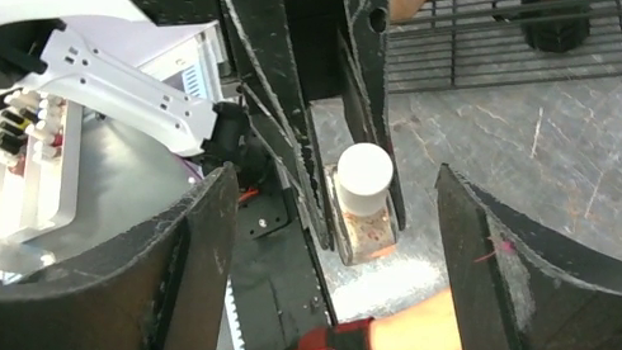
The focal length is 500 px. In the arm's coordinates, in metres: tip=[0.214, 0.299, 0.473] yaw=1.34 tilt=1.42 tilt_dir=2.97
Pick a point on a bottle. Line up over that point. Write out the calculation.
Bottle: at (363, 209)
Spot straight below the gripper: (343, 185)
Offset right in the picture: about 0.002 m
Offset up in the picture: about -0.003 m
Picture right, in the arm's axes = (cos(yaw), sin(yaw)) = (cos(1.34), sin(1.34)) = (0.229, 0.973)
Picture up, in the arm's axes = (-sin(yaw), cos(yaw)) = (-0.973, 0.229)
Move = offset right * picture right + offset up * picture up = 0.002 * (0.229, 0.973) + (-0.003) * (-0.973, 0.229) = (0.003, 0.001) m
Target = tip + move = (0.214, 0.299) + (0.003, 0.001) = (0.217, 0.300) m
Length of the move = sqrt(0.003^2 + 0.001^2) = 0.003 m
Lined up before moving (within 0.02 m)? 0.003 < 0.02, so yes
